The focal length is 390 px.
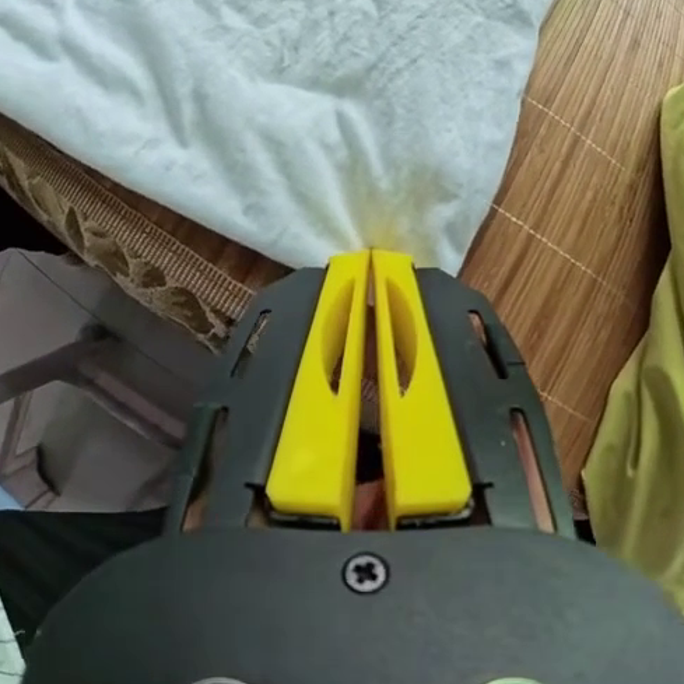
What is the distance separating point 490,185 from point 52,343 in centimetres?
83.7

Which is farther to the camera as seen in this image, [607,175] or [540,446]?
[607,175]

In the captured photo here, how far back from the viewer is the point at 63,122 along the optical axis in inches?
5.81

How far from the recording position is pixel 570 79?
16.8 cm

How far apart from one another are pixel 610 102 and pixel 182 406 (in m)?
0.748

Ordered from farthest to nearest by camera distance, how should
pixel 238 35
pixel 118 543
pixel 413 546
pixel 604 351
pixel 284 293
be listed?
pixel 118 543, pixel 604 351, pixel 238 35, pixel 284 293, pixel 413 546

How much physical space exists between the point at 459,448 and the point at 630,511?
0.566 feet

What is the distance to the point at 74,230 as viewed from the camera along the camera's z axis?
0.194 metres

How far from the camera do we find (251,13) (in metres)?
0.147

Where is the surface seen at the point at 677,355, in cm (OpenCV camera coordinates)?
(15.7, 1.3, 14.3)

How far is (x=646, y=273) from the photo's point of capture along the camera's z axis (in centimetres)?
17.8

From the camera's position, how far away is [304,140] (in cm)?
15.6

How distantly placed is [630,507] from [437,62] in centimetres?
24.5

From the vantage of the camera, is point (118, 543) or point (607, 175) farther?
point (118, 543)

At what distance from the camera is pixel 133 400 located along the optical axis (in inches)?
22.65

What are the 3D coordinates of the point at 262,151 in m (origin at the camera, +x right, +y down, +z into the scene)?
(-0.037, -0.082, 0.156)

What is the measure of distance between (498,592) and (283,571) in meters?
0.030

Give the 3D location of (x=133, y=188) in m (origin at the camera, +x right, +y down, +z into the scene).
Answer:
(-0.098, -0.067, 0.158)

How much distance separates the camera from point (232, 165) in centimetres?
15.7

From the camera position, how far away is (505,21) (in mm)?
149

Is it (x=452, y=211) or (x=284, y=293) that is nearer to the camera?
(x=284, y=293)

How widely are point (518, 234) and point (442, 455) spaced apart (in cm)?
14.7

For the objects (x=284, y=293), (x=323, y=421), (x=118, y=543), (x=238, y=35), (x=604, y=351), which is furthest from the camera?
(x=118, y=543)
